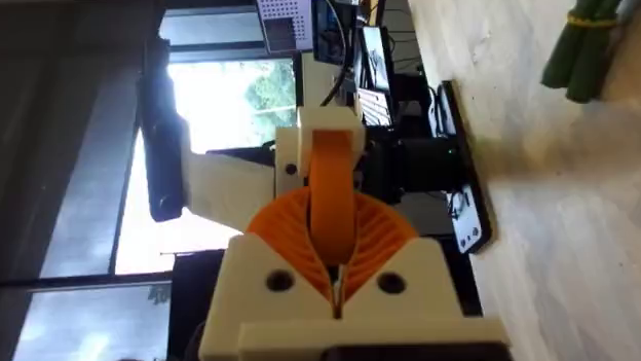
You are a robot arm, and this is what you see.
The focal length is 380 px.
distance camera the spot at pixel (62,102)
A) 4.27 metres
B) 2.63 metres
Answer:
B) 2.63 metres
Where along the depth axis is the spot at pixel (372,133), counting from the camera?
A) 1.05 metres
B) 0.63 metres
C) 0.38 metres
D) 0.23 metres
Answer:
C) 0.38 metres
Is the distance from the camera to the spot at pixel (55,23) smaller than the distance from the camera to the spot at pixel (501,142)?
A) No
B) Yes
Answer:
A) No
